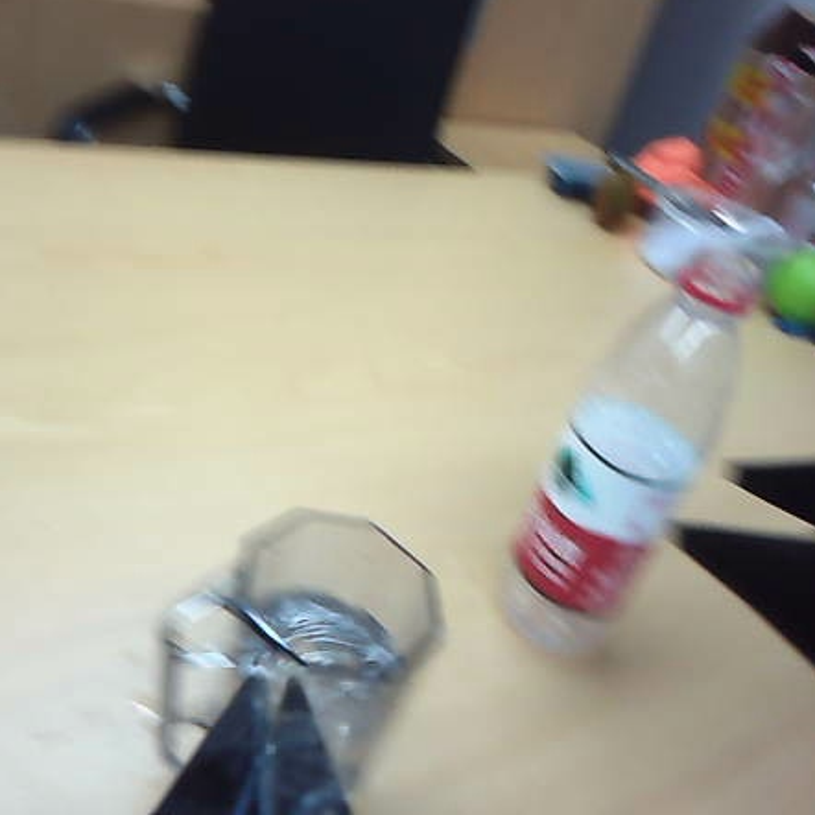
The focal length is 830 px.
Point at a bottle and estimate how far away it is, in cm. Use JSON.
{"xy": [644, 423], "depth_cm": 40.3}
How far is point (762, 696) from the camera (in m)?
0.487
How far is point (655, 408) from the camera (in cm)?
39.9
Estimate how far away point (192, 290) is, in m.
0.710
